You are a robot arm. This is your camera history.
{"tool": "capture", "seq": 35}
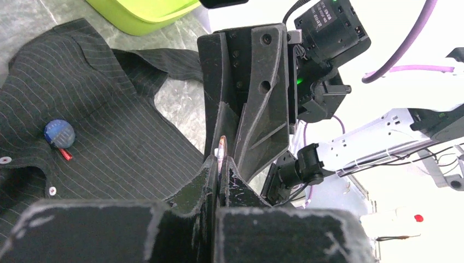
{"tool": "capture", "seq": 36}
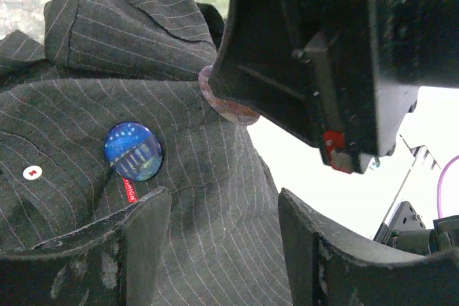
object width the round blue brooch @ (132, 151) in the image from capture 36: 4.3 centimetres
